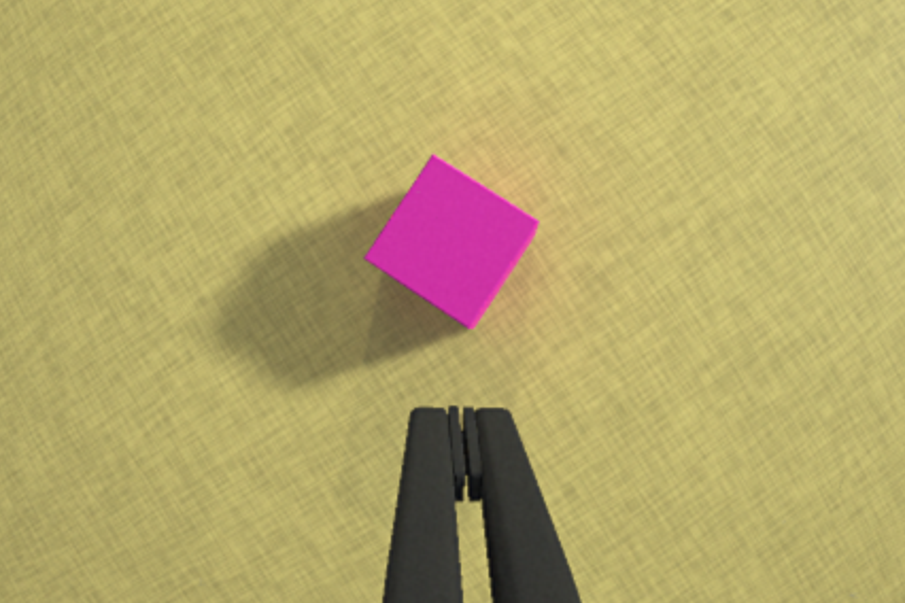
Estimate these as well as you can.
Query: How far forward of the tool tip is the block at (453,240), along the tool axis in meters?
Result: 0.100
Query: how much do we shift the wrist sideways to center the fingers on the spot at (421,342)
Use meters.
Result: 0.004 to the left
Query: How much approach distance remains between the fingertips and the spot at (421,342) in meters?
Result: 0.124
